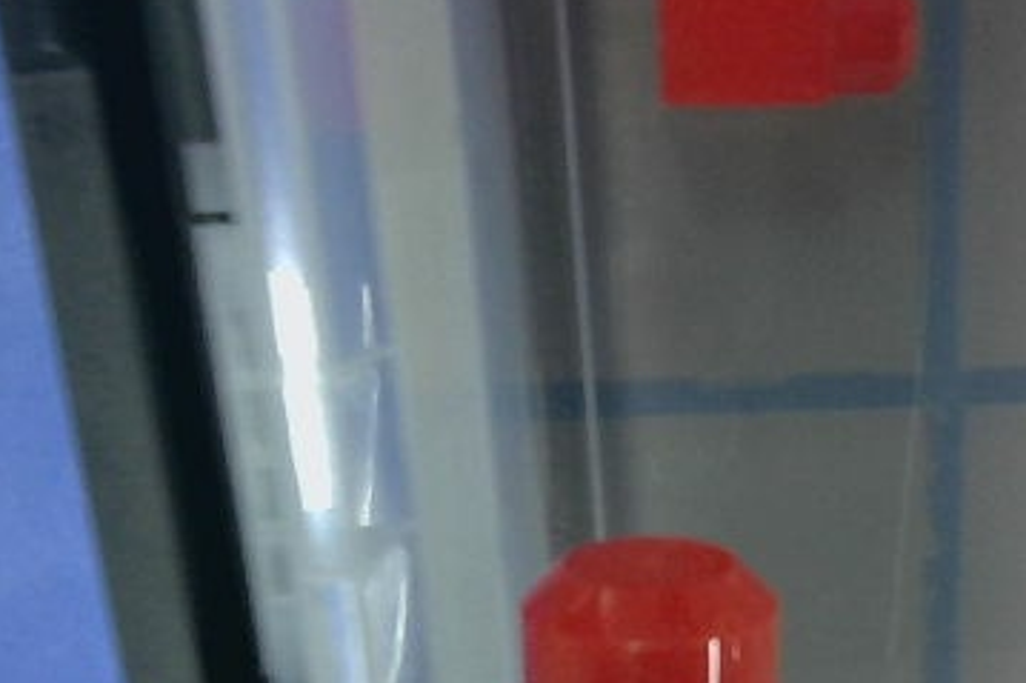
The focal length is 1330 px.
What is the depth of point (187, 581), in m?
0.210
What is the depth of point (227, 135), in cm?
17.5
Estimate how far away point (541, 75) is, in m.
0.330
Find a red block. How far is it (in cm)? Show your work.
Location: (755, 30)
Edges: (661, 30), (915, 30)
Size in pixels = 915 - 661 = 254 px
Real size ~ 5.8 cm
Depth = focal length * real size / size in pixels = 1330 * 5.8 / 254 = 30.4 cm
